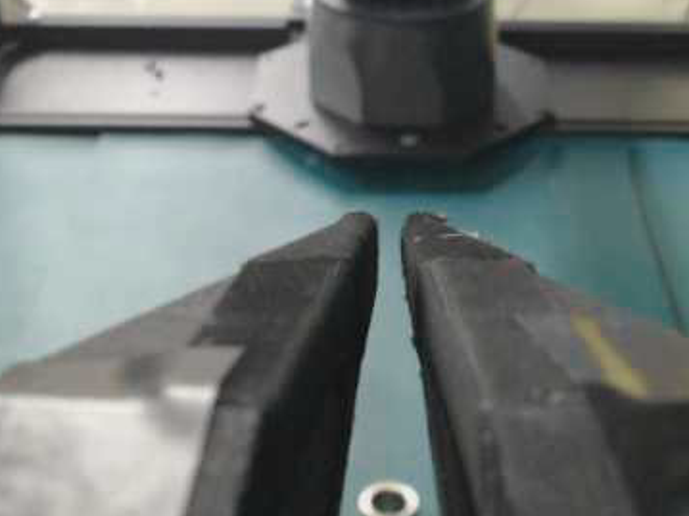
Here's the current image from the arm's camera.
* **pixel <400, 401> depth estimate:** 58 centimetres
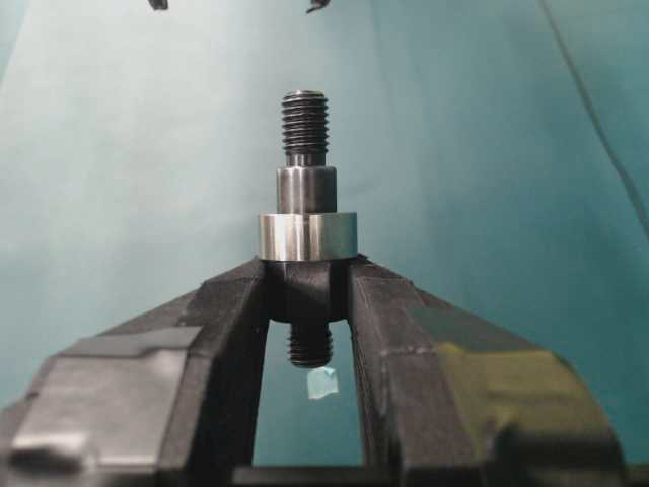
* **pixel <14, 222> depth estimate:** 33 centimetres
